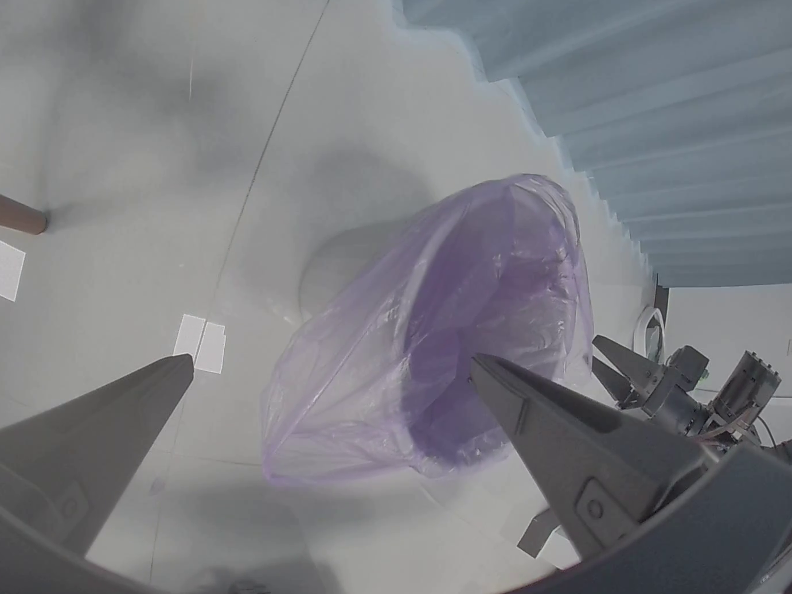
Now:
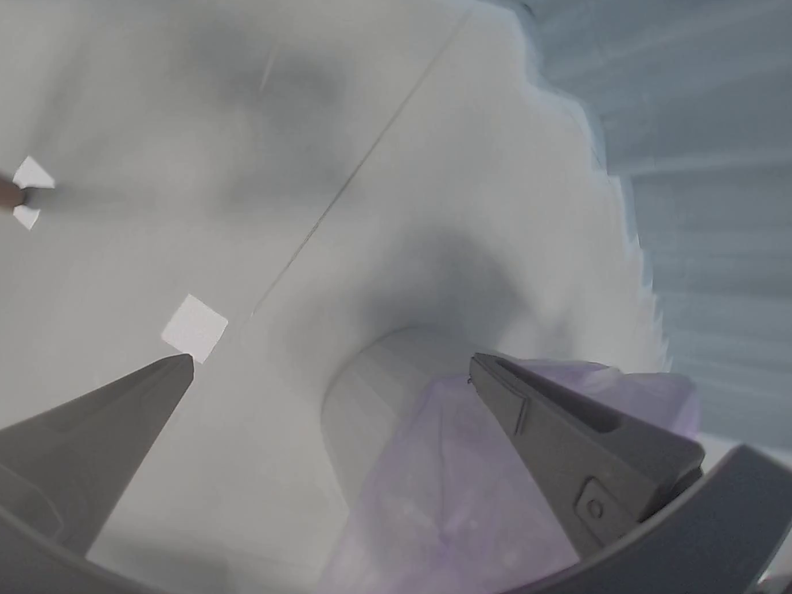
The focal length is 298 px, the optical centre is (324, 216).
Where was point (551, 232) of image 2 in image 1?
[448, 139]
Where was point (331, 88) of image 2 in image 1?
[238, 82]
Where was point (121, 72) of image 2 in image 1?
[87, 114]
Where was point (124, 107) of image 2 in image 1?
[97, 138]
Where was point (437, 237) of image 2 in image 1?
[346, 164]
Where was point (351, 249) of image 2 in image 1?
[283, 188]
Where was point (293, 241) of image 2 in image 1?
[240, 193]
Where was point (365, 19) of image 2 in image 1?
[250, 23]
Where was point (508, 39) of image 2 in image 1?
out of view
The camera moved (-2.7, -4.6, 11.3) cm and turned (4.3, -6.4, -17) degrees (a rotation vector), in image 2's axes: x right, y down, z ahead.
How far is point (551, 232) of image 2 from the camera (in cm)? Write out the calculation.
Match in image 1: (448, 139)
Lens distortion: too large to triangulate
Estimated depth ≈ 37.1 cm
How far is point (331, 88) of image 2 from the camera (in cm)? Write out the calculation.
Match in image 1: (238, 82)
Lens distortion: too large to triangulate
Estimated depth ≈ 27.9 cm
